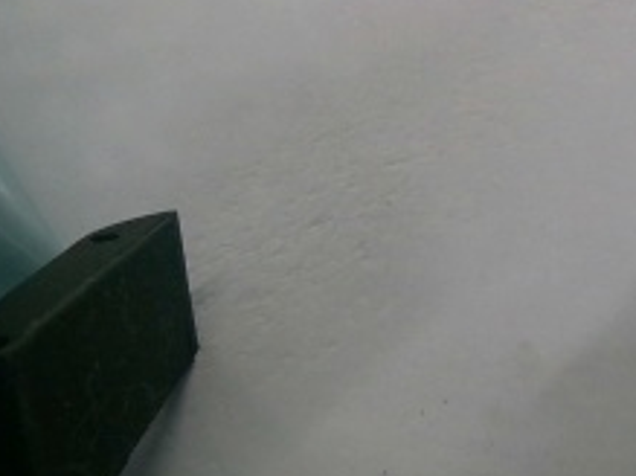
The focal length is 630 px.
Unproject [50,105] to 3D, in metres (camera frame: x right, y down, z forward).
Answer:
(-0.048, -0.024, 0.127)

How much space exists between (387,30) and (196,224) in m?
0.055

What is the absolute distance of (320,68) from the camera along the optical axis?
124 millimetres

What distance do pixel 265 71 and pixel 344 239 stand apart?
40 millimetres

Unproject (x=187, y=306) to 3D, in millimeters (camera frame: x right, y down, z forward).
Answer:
(-19, 10, 99)

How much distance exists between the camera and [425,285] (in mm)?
101

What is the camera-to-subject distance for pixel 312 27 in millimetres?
130

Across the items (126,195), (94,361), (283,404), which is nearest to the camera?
(94,361)

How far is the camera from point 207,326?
0.337ft

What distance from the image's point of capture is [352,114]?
0.118m

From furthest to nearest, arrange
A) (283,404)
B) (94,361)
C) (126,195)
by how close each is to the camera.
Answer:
(126,195), (283,404), (94,361)

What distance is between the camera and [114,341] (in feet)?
0.253

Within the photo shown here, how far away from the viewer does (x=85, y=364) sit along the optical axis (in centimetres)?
7.2

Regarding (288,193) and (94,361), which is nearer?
(94,361)

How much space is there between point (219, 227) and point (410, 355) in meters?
0.039

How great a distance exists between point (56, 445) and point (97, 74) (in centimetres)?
8.2

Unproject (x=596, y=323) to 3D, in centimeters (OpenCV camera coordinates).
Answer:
(4.4, 1.4, 9.4)

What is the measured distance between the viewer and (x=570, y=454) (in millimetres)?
86

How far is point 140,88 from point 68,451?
0.251ft

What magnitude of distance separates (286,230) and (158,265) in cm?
2.7

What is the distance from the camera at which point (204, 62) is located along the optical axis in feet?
0.420

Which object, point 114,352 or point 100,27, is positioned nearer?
point 114,352

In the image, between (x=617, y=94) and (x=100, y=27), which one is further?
(x=100, y=27)
